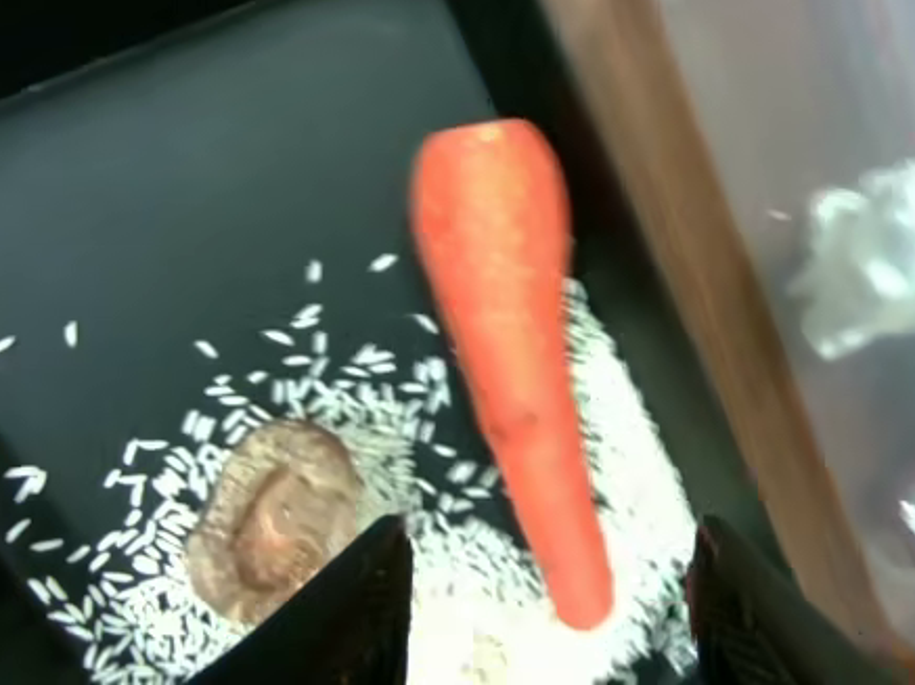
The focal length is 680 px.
Input: Would turning the camera to the right make the black tray at column 93, row 47 drift toward the edge of the frame?
Output: yes
Input: If the camera had to face away from the black tray at column 93, row 47, which way would it rotate, left or right?
Output: right
